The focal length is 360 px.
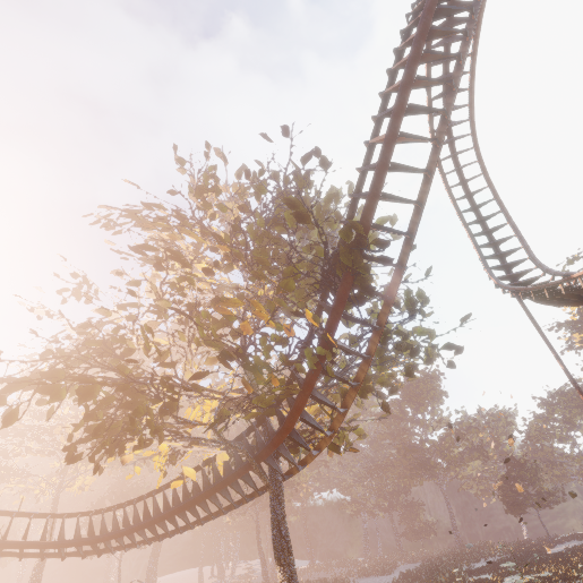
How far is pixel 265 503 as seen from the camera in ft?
181

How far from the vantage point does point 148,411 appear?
10169mm

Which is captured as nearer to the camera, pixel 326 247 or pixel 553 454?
pixel 326 247

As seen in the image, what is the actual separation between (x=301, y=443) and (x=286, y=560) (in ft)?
11.4

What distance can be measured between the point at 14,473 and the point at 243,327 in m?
40.8

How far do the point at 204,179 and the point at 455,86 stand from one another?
8.78 metres

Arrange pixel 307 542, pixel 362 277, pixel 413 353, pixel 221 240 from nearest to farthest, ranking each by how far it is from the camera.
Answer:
pixel 362 277 → pixel 221 240 → pixel 413 353 → pixel 307 542

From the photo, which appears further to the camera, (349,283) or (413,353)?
(413,353)

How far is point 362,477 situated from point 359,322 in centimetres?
7338

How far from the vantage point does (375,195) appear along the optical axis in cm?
996

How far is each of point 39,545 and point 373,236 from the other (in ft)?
78.0

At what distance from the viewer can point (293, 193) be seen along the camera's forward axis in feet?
52.8

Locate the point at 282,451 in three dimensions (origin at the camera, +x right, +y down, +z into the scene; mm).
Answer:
(-279, 5345, 12371)

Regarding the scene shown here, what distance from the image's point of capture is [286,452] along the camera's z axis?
12433 millimetres

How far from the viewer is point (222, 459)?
40.9 feet

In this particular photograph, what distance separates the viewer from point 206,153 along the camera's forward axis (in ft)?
46.1

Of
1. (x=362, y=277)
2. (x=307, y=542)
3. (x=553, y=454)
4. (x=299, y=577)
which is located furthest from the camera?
(x=307, y=542)

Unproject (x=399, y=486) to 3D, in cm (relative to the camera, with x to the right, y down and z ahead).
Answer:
(2267, 4055, 7660)

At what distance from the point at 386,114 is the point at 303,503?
87.2 metres

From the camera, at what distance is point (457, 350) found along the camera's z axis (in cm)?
1683

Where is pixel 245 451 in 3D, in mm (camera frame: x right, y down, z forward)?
(-1495, 5197, 12054)

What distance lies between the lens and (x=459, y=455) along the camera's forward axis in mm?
60505
